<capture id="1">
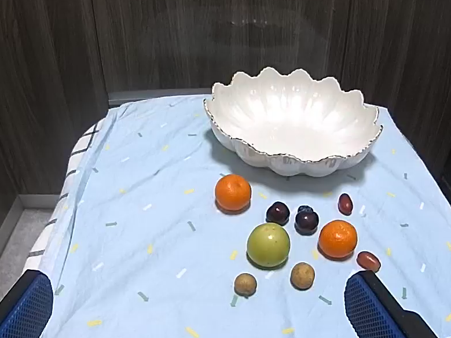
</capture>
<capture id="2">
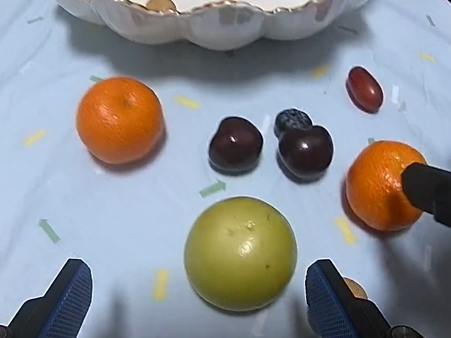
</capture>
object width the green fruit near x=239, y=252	5 centimetres
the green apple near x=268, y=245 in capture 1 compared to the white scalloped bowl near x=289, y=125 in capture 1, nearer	the green apple
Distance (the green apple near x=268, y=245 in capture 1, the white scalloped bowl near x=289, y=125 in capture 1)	31 centimetres
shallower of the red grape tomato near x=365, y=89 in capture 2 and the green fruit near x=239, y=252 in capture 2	the green fruit
